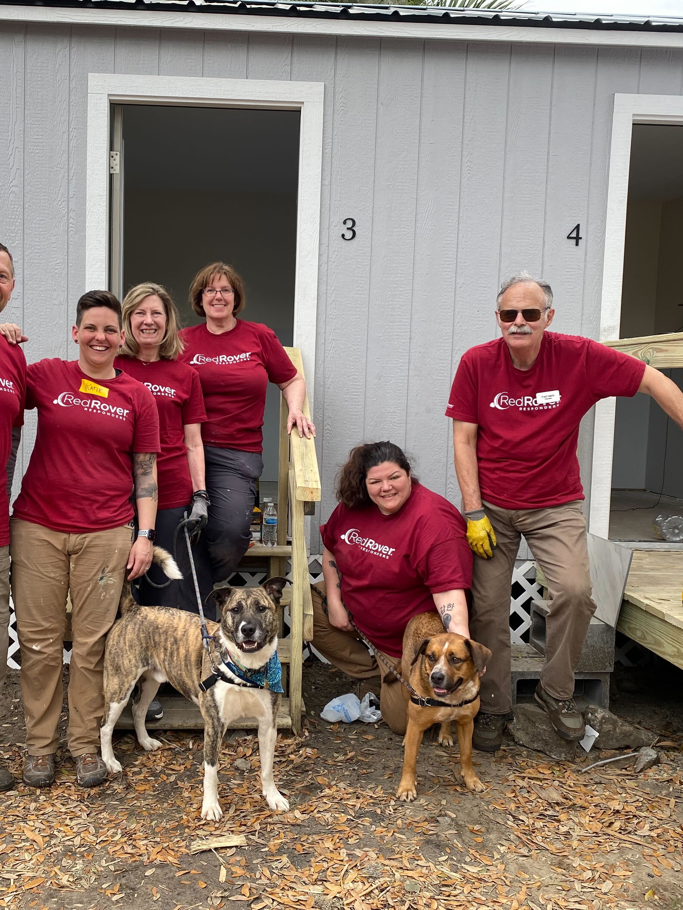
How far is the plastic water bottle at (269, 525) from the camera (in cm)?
479.3
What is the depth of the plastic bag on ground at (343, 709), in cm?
395.1
